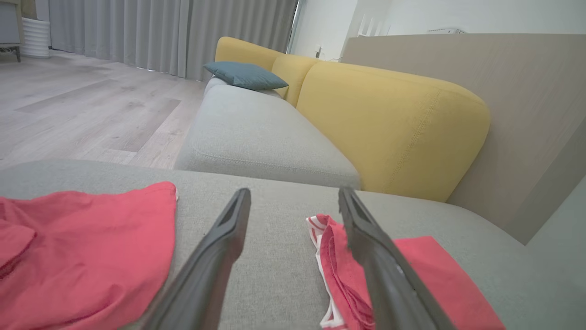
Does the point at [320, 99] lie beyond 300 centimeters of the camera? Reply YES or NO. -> NO
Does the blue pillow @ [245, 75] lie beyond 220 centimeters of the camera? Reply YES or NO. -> NO
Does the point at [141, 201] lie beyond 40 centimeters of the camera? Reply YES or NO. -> NO
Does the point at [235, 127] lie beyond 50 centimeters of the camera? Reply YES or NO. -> YES
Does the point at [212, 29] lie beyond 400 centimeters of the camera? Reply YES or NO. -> NO
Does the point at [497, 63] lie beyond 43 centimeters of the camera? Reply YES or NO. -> YES
